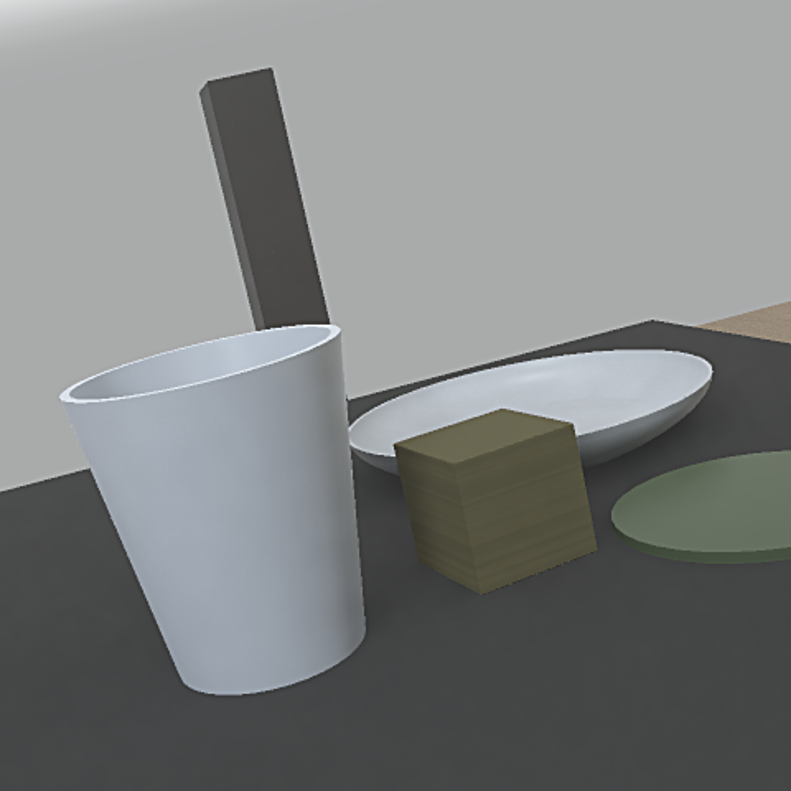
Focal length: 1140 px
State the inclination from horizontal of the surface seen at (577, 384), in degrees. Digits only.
34
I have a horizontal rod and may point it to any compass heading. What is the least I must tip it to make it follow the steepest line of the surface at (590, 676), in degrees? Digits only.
0
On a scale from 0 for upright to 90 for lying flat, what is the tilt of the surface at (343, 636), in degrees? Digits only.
8
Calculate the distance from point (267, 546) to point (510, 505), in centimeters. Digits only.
9
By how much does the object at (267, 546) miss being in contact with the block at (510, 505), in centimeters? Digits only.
3
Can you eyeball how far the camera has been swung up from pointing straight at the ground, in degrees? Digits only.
78
